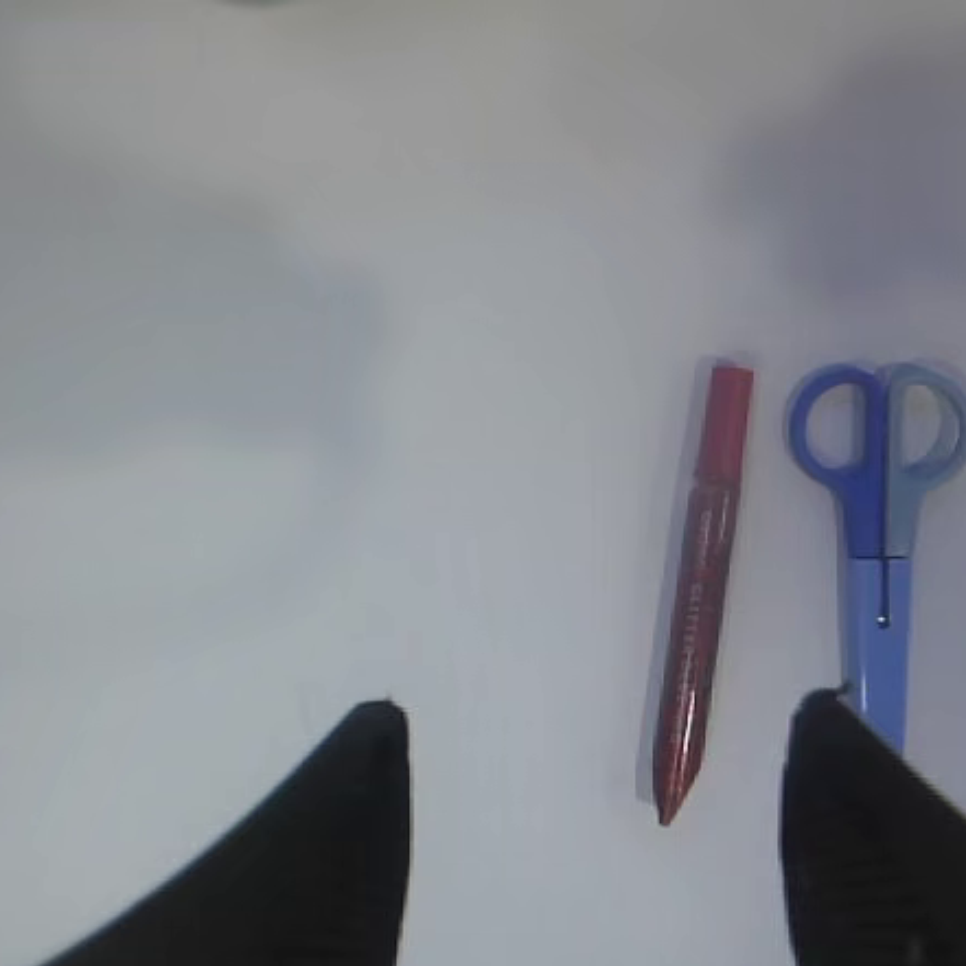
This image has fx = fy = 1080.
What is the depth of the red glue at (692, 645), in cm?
30.3
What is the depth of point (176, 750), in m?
0.300
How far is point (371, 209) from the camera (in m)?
0.300
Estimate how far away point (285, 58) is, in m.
0.296
